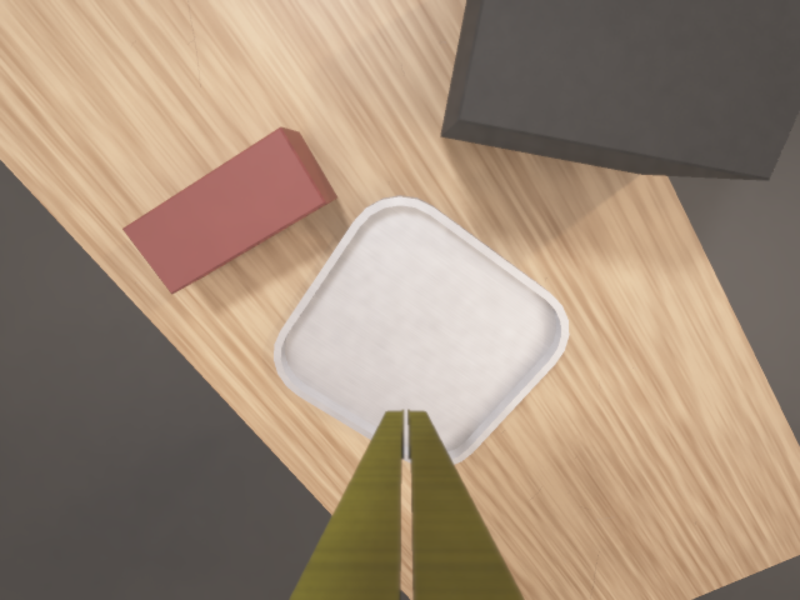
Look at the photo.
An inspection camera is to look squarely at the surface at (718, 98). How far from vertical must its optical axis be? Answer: about 0 deg
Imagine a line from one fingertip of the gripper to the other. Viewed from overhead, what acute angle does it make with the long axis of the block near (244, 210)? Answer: about 29 deg
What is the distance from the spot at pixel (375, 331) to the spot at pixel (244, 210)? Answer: about 10 centimetres
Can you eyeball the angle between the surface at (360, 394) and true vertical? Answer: about 90 deg
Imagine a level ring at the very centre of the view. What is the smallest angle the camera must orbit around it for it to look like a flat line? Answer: about 72 deg
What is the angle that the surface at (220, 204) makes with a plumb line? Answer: about 90 deg
